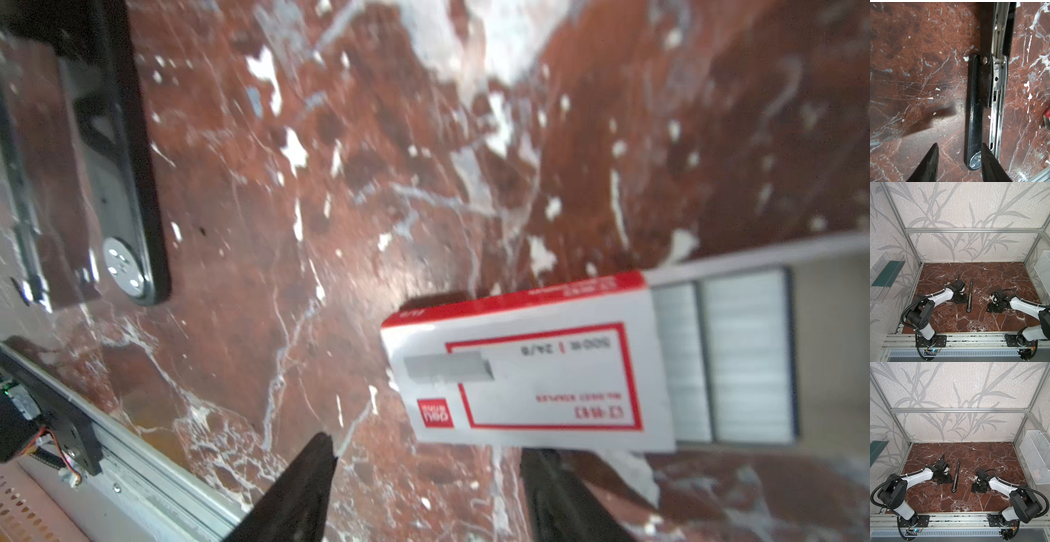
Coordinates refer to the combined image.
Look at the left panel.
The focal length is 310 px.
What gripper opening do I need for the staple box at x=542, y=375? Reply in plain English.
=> It measures about 4.2 centimeters.
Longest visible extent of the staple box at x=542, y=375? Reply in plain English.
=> Around 6.9 centimeters long.
